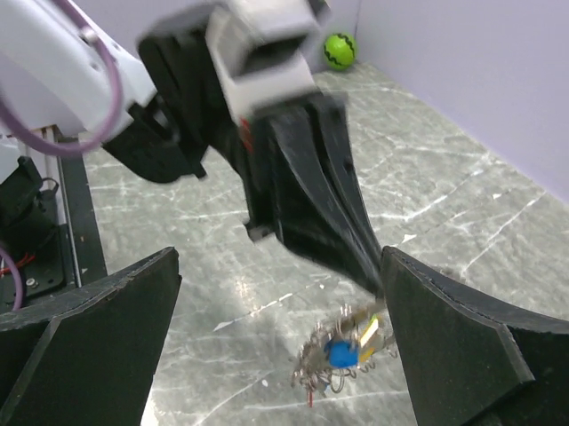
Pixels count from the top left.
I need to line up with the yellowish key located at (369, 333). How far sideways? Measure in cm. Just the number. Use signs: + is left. -5.2
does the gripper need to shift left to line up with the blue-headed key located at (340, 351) no
